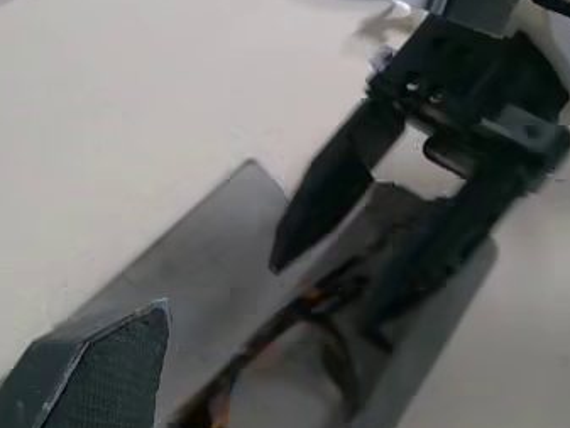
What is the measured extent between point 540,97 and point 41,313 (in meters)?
0.208

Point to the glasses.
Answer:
(269, 378)

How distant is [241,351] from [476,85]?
12.7 centimetres

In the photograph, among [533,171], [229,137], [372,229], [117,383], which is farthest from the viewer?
[229,137]

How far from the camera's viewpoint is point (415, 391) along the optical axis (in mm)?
235

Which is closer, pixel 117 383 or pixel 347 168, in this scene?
pixel 117 383

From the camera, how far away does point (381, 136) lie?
26.2 cm

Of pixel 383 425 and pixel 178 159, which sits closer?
pixel 383 425

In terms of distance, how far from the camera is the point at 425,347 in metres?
0.242

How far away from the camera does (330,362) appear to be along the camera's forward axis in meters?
0.242

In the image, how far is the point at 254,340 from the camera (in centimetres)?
25.4

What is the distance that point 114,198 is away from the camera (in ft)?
1.091

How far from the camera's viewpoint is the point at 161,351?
9.9cm

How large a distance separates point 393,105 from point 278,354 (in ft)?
0.335

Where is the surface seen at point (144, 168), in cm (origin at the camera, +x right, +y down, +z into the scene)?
(-7.1, -2.3, 35.3)

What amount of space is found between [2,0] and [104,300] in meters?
0.394

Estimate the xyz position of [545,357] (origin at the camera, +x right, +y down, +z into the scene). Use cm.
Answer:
(9.7, 5.3, 23.8)

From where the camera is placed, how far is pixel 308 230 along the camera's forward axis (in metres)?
0.264
